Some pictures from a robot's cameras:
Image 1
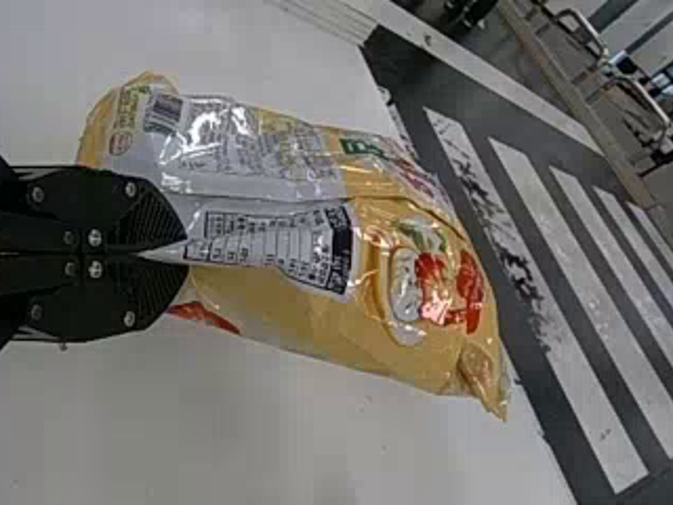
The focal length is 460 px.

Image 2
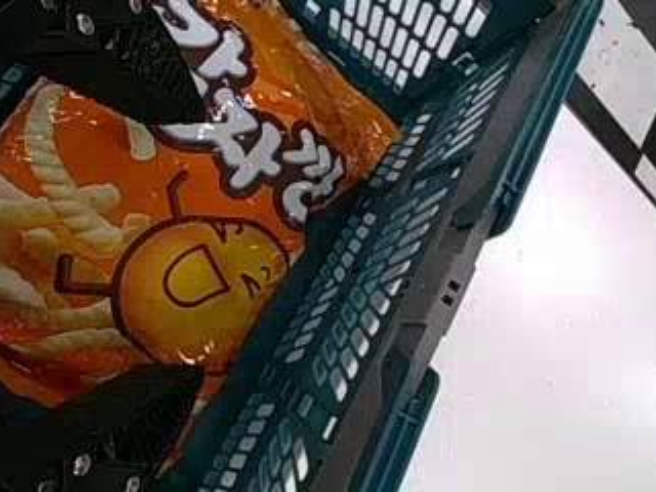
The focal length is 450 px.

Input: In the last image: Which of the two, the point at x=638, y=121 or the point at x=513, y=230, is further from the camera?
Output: The point at x=638, y=121
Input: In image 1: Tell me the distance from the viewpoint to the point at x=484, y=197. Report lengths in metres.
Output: Approx. 2.72 m
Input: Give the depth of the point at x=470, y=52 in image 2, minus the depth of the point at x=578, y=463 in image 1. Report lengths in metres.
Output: -1.60 m
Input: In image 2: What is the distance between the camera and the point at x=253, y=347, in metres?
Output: Approx. 0.26 m
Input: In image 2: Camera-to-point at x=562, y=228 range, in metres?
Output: Approx. 0.37 m
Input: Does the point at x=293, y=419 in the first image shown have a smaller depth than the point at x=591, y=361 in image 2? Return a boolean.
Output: True
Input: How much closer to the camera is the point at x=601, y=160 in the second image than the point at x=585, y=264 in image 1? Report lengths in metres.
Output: 2.76 m
